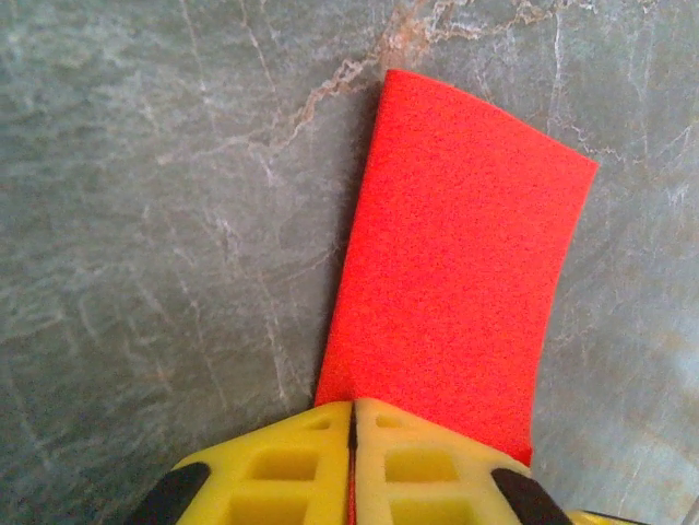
1. How far is point column 193, row 167 from where the picture was taken? (in cm)
6.4 cm.
2. What's the depth to point column 186, row 266? (in cm)
6.6 cm.
3. Between point column 293, row 191 and point column 611, row 230, which is at greater depth?
Point column 611, row 230.
4. Taking 9 cm as the threshold, is point column 597, row 492 beyond it from the camera? Reply YES or NO.
YES.
5. How far are point column 293, row 191 and point column 615, row 326 from each other? (in cm)
18.4 cm.
6. Camera distance of point column 271, row 424? (in cm)
7.9 cm.
